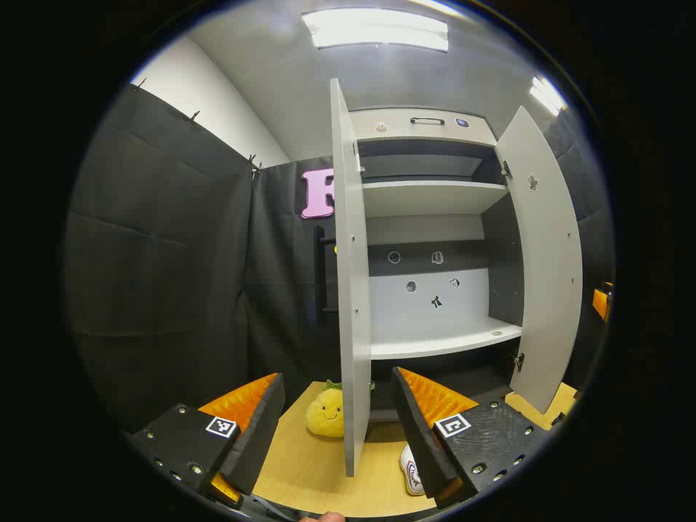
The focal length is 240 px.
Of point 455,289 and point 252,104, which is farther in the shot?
point 252,104

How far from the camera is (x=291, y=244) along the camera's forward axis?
111.9cm

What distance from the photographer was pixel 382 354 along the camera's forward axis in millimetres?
450

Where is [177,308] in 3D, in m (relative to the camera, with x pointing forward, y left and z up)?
(0.781, 0.730, -0.231)

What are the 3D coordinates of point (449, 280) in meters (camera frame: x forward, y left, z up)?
(0.729, -0.346, -0.075)

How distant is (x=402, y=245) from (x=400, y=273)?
0.357 feet

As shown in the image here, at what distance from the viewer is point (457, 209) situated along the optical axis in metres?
0.695

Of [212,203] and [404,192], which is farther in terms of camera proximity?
[212,203]

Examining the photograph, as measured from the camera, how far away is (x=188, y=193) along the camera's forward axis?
34.18 inches

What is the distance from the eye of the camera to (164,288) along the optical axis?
73.4 centimetres

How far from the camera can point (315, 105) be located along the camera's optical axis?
183.9 cm

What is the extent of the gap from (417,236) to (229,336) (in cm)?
102.8

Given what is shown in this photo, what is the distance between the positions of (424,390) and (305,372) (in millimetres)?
1069

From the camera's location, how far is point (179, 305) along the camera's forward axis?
2.593 ft

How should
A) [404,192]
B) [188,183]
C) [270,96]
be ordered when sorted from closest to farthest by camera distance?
1. [404,192]
2. [188,183]
3. [270,96]

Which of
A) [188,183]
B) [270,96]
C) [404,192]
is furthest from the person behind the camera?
[270,96]

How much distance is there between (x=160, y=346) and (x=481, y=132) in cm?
149.5

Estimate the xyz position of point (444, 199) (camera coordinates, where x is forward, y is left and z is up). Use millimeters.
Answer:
(628, -289, 210)

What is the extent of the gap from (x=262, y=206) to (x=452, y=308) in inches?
42.56

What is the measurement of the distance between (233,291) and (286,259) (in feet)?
1.130

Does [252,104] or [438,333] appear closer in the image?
[438,333]

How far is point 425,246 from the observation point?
0.757 metres

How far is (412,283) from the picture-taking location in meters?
0.741
